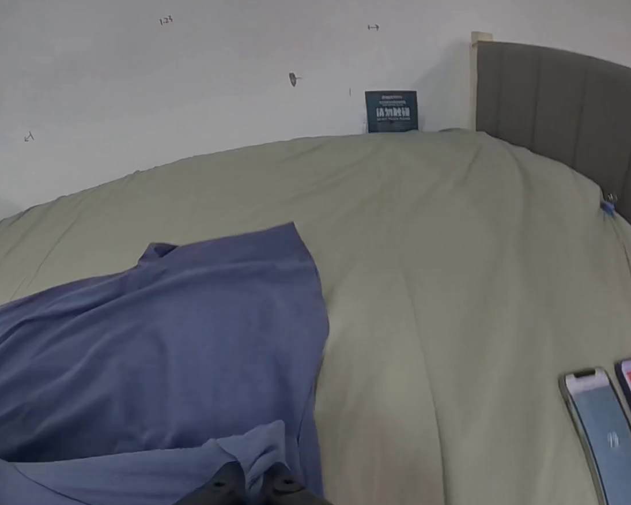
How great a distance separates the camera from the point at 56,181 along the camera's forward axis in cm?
99.4

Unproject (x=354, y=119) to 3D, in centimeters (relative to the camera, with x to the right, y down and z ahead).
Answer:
(13.8, -44.5, 105.8)

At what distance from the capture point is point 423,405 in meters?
0.237

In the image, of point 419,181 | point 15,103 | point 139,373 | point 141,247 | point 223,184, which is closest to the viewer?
point 139,373

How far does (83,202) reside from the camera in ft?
2.552

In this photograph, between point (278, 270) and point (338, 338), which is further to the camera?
point (278, 270)

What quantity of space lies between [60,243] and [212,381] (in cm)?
56.7

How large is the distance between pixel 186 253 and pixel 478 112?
996 mm

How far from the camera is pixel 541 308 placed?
31.4cm

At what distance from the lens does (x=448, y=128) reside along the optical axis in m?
0.999

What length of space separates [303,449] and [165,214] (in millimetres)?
523

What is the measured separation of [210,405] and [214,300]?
0.129 meters

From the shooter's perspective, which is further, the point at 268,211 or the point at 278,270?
the point at 268,211

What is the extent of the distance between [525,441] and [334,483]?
15.9cm

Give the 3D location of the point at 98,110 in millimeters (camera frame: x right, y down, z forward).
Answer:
(-698, -532, 905)

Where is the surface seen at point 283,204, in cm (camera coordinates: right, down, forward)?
(-5.1, -8.2, 55.2)

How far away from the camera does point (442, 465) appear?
0.634ft

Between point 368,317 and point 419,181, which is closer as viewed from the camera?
point 368,317

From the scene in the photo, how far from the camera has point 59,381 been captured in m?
0.253

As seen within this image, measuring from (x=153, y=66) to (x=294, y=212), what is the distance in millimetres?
800

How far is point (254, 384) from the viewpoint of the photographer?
0.839 feet

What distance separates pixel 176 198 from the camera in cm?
65.3

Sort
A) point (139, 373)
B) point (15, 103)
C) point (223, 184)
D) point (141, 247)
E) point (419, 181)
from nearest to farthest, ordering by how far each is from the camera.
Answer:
point (139, 373) < point (141, 247) < point (419, 181) < point (223, 184) < point (15, 103)
